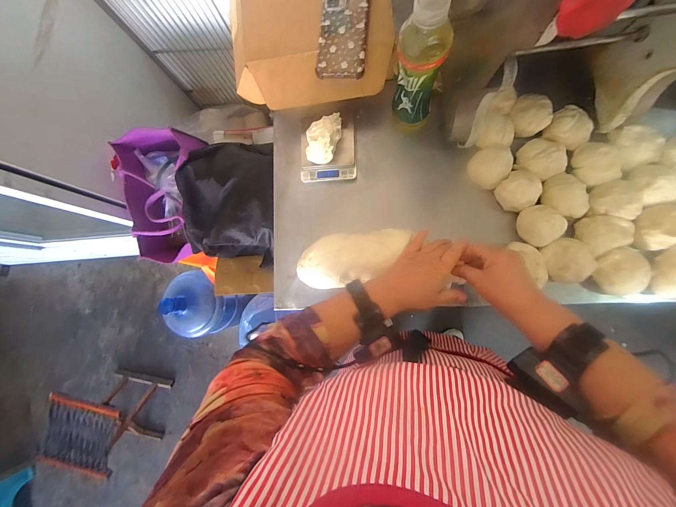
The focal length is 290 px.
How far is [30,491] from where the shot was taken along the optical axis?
52.66 inches

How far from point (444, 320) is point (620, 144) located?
90.6cm

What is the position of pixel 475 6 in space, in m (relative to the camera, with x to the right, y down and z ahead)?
(0.143, -0.257, 0.302)

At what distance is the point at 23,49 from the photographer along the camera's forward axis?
1.972 feet

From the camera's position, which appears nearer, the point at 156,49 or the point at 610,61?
the point at 610,61

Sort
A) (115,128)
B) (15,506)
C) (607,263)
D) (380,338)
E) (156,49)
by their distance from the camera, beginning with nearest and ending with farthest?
(380,338), (607,263), (115,128), (156,49), (15,506)

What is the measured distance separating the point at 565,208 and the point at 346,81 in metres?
0.405

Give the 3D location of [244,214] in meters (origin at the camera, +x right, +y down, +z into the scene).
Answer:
(-0.193, -0.082, 0.603)

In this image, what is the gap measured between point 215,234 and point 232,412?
41.0 cm

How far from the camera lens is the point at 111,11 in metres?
0.790

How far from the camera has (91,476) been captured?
1.359m

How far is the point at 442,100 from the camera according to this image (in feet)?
1.779

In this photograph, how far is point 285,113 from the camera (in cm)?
57.5

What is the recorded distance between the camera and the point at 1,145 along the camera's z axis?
568mm

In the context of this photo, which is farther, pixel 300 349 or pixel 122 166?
pixel 122 166

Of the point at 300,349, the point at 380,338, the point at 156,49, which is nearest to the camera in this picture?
the point at 300,349

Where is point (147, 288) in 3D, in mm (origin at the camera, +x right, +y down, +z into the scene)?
(-927, 169, 1420)

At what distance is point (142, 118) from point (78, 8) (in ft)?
0.907

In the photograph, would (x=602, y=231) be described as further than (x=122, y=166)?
No

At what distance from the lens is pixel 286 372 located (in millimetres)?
332

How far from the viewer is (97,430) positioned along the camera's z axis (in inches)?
42.41

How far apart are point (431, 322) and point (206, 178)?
1056 mm

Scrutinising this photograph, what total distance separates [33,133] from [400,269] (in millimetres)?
827
